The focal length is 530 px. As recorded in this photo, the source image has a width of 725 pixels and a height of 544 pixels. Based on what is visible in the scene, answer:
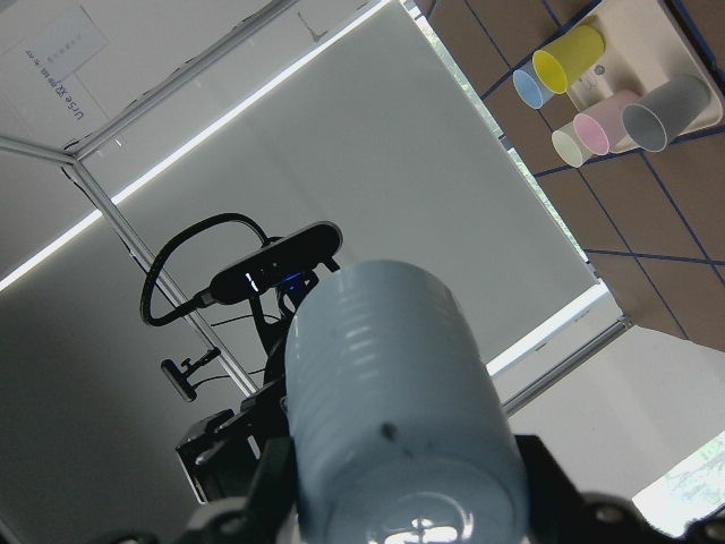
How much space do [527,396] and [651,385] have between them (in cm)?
158.6

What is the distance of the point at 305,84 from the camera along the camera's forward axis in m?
2.44

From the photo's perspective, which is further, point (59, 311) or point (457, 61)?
point (59, 311)

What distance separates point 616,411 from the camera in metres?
2.64

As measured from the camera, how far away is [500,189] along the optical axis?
2549mm

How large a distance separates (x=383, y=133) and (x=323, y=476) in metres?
2.47

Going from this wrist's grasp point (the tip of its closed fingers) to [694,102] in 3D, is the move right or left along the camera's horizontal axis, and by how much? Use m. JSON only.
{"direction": "right", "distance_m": 0.411}

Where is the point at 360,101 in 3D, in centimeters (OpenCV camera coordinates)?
(-1.9, -79.8, 246.3)

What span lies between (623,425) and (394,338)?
9.586ft

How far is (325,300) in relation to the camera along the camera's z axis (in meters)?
0.17

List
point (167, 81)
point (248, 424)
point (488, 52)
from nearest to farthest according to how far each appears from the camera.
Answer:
point (248, 424)
point (488, 52)
point (167, 81)

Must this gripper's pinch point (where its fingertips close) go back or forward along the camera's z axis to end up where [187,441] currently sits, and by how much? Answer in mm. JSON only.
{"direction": "forward", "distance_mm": 88}

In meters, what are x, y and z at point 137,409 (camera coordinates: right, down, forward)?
(-1.038, 0.629, 2.406)

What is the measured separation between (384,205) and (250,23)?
1336mm

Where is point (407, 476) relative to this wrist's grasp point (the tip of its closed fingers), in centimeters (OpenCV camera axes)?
(-0.2, -1.2, -4.2)

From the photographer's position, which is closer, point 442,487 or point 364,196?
point 442,487

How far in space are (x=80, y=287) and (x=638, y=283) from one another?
2197 mm

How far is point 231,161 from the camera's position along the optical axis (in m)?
2.45

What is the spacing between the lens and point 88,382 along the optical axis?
7.802 ft

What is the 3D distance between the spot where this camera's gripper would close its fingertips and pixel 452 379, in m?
0.04

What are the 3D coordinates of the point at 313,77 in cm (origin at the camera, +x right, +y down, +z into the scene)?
(-23.9, -89.9, 243.5)

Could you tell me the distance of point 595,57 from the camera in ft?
2.62

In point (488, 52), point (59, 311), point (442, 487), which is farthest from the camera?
point (59, 311)

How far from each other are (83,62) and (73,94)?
0.487 ft

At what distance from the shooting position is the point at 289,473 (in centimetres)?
13.6

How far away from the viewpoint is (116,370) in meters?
2.38

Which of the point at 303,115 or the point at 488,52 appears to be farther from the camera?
the point at 303,115
